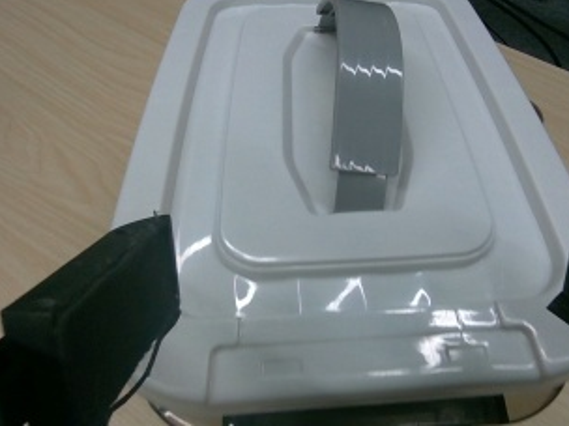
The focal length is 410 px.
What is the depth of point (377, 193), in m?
0.179
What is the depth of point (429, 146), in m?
0.201
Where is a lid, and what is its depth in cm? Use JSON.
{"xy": [369, 303], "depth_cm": 15.7}
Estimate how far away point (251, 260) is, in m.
0.162
